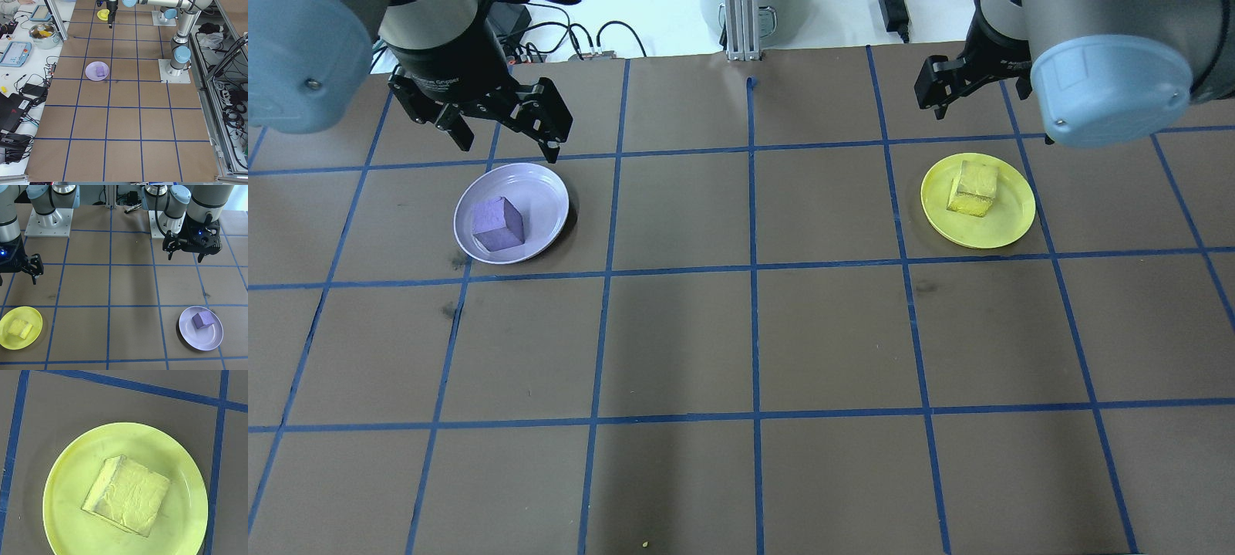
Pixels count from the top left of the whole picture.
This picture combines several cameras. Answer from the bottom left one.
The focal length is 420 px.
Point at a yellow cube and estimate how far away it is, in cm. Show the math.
Location: (127, 496)
Endpoints: (96, 479), (159, 507)
Size in the image = √((159 − 96)² + (507 − 479)²) = 69 px
Physical size ≈ 7.1 cm
Depth = focal length × physical size ÷ size in the image = 420 × 7.1 ÷ 69 = 43.2 cm
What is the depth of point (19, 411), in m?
0.449
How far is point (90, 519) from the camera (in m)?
0.451
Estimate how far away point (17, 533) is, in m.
0.439
